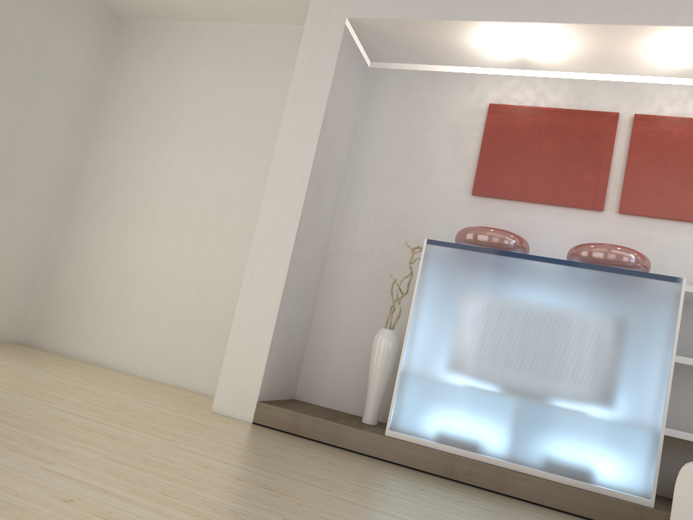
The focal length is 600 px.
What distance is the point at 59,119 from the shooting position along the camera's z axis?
6.05 metres

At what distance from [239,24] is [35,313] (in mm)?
3575

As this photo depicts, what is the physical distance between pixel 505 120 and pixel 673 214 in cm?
146

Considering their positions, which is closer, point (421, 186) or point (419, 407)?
point (419, 407)

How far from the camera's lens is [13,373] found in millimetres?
4288

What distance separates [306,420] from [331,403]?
716 mm

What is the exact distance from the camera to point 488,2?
445cm

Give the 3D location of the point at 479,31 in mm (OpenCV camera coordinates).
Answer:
(1016, -1744, 4583)

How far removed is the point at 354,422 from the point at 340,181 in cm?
205

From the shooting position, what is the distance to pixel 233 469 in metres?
2.96

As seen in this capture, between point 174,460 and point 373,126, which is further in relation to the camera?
point 373,126

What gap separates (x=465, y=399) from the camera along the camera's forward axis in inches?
157

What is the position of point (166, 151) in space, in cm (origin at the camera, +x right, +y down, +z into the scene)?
(-179, -108, 598)

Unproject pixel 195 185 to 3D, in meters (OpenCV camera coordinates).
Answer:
(-1.46, -0.72, 5.80)

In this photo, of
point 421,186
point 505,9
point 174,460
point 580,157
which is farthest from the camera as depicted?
point 421,186

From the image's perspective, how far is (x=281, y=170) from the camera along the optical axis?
15.5 feet

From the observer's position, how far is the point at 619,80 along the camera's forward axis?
187 inches

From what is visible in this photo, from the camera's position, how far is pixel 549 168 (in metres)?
4.75

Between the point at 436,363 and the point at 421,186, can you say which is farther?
the point at 421,186

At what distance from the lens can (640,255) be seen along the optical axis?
397 centimetres

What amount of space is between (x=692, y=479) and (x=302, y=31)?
4.93m

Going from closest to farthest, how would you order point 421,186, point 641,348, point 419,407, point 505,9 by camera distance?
1. point 641,348
2. point 419,407
3. point 505,9
4. point 421,186

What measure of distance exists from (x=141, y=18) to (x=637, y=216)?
5252 mm
